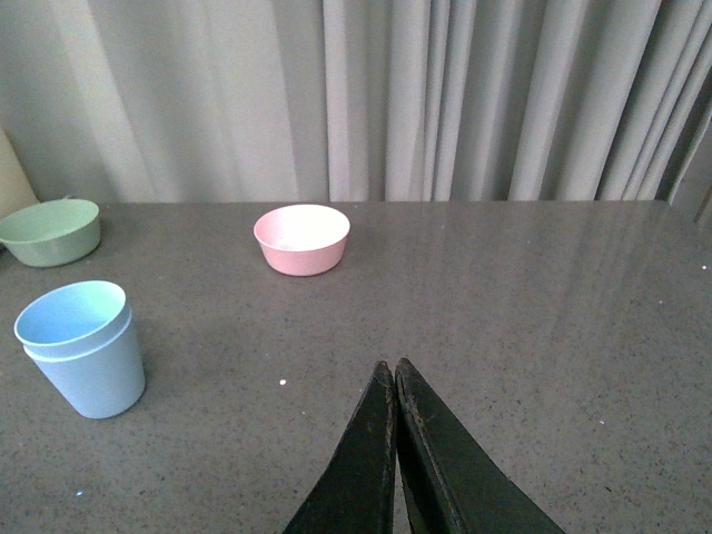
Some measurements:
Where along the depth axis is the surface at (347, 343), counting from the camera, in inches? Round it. 17 inches.
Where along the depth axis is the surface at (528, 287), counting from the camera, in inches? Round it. 21 inches.
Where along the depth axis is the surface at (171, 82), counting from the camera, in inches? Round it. 25 inches.
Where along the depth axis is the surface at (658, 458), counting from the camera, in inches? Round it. 13 inches.
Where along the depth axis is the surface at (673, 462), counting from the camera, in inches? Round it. 13 inches.
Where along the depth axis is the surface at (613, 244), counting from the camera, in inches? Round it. 24 inches.
